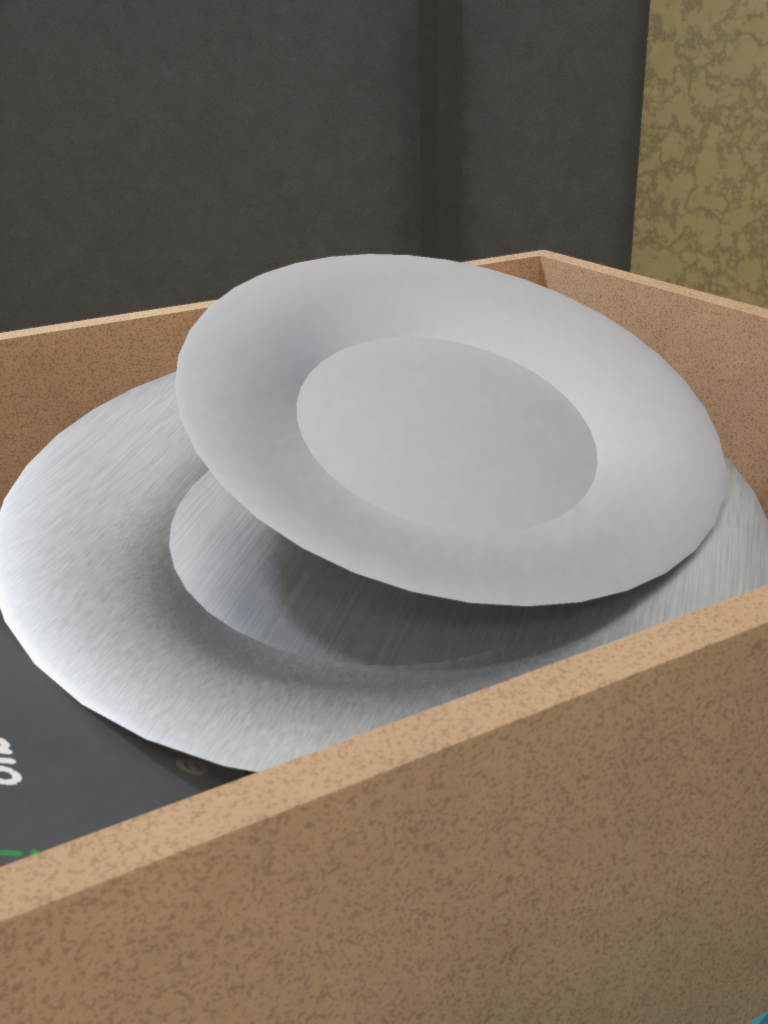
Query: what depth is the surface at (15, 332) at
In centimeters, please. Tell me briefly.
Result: Maybe 39.6 cm.
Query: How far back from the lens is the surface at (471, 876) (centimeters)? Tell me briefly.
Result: I'd estimate 17.8 cm.
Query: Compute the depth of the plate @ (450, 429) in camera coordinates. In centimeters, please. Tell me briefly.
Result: Looks like 34.3 cm.
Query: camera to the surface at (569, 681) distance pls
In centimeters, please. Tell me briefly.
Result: It's about 17.8 cm away.
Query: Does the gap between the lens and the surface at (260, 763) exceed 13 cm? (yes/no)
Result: Yes.
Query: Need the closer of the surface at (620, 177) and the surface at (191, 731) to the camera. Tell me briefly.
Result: the surface at (191, 731)
